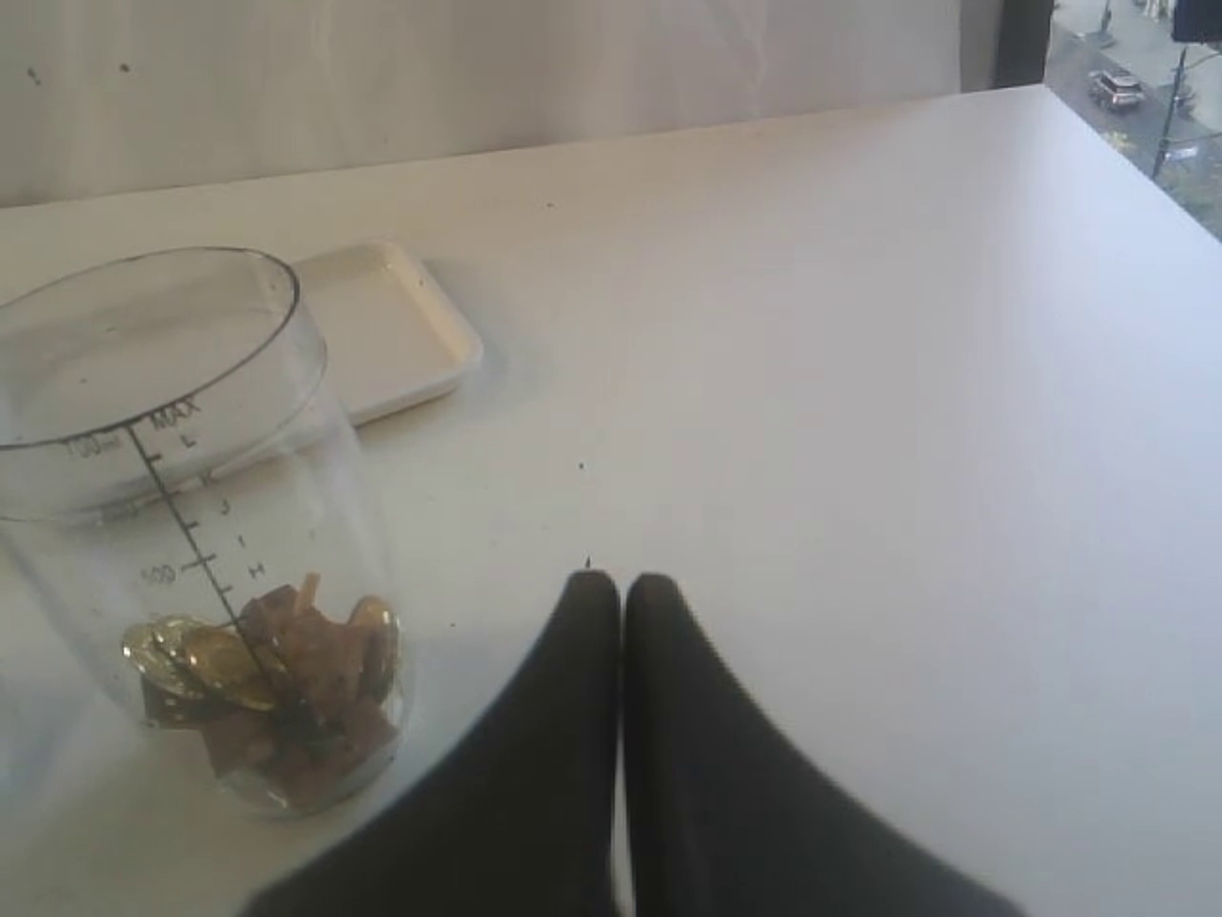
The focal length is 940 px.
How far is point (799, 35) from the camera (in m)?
0.681
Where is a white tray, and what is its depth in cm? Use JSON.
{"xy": [401, 344], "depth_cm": 50.8}
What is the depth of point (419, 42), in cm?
67.6
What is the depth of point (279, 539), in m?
0.226
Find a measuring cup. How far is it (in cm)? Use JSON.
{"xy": [188, 520], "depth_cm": 20.7}
